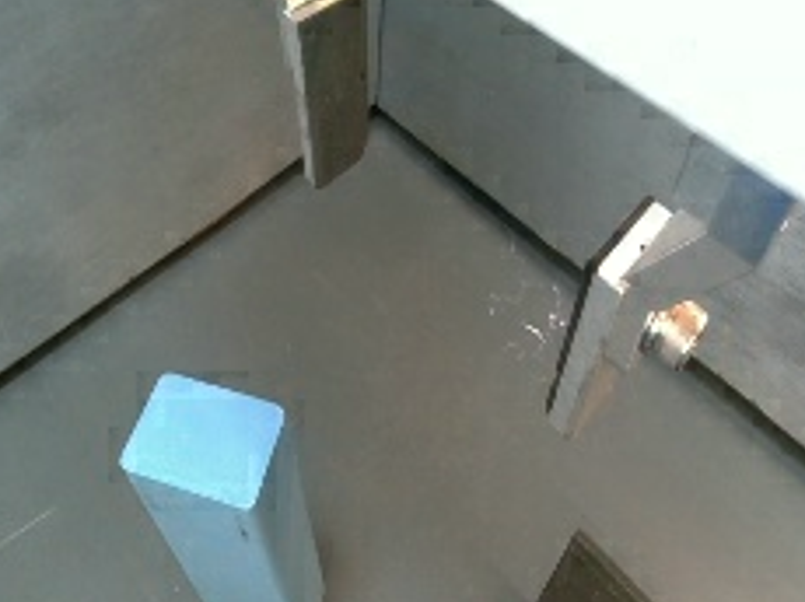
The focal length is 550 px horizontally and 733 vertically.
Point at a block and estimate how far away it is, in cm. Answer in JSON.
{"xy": [215, 470], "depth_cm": 14.8}
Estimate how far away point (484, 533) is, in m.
0.248
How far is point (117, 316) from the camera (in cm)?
30.7
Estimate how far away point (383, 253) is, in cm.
33.1
